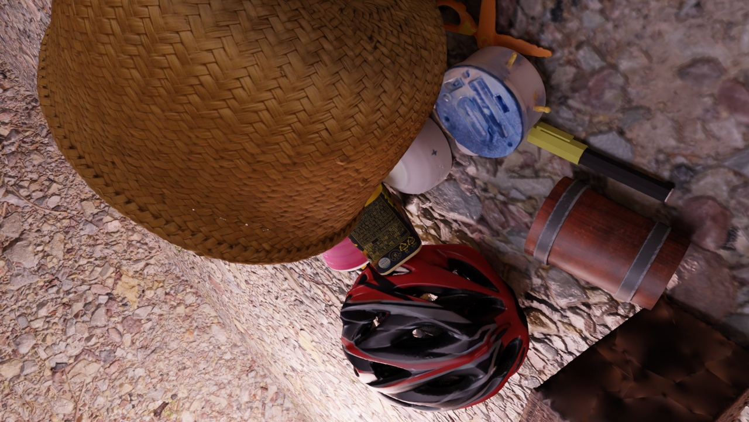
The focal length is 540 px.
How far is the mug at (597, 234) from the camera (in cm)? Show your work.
Endpoints: (539, 209), (671, 277)
True span: about 13.4 cm
Span in pixels = sqrt((671 - 539)^2 + (277 - 209)^2) = 148 px
Distance = focal length * true span / span in pixels = 540 * 13.4 / 148 = 48.9 cm
